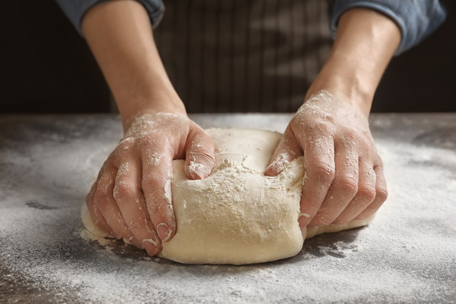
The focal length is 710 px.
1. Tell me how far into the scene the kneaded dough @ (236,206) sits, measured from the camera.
Roughly 68.2 centimeters from the viewpoint.
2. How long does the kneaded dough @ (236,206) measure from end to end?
Around 27.0 centimeters long.
